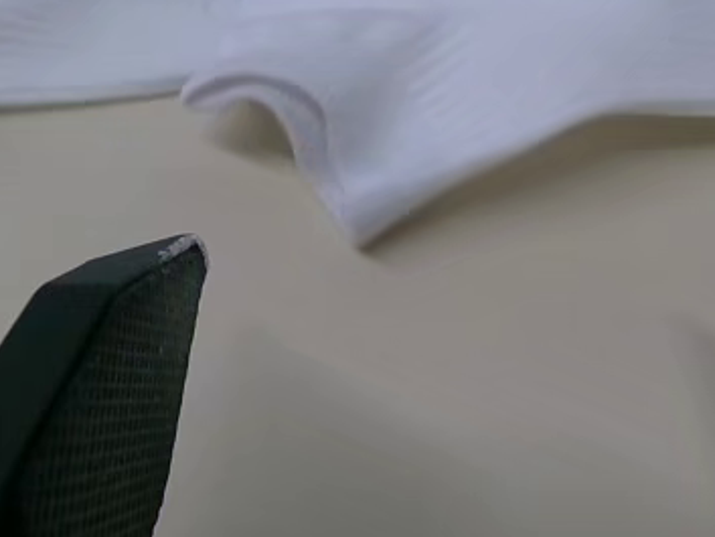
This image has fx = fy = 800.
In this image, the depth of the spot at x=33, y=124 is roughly 17 centimeters.
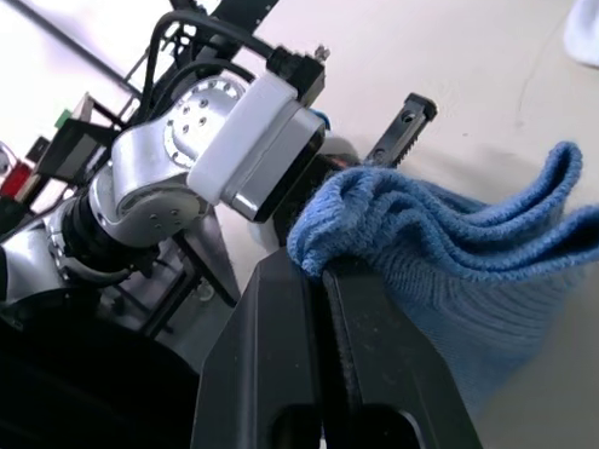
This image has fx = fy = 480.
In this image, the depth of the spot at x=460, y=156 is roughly 25 centimeters.
